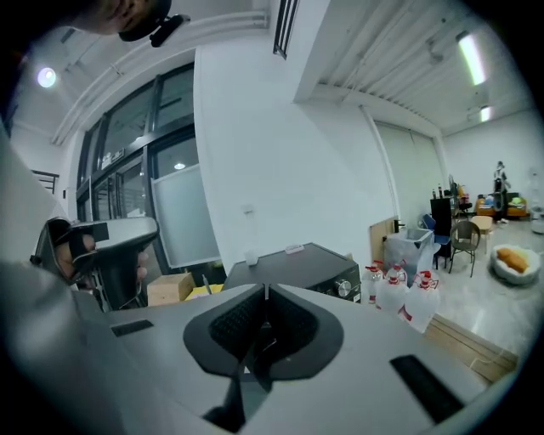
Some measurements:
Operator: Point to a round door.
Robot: This photo doesn't show any round door.
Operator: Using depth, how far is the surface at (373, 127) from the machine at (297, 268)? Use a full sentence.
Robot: The direct distance between the surface at (373, 127) and the machine at (297, 268) works out to 2.09 meters.
